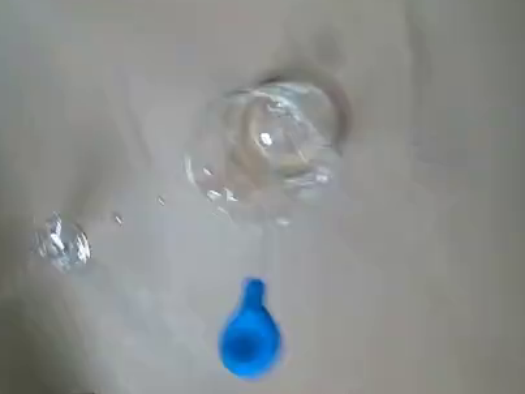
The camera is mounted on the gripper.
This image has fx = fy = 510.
Camera distance of the bulb at [250, 337]?
Options: 12.4 cm | 47.9 cm | 24.4 cm
Answer: 24.4 cm
Not the length, the width: how wide is the bulb at [250, 337]?
Options: 2.8 cm | 5.3 cm
Answer: 2.8 cm
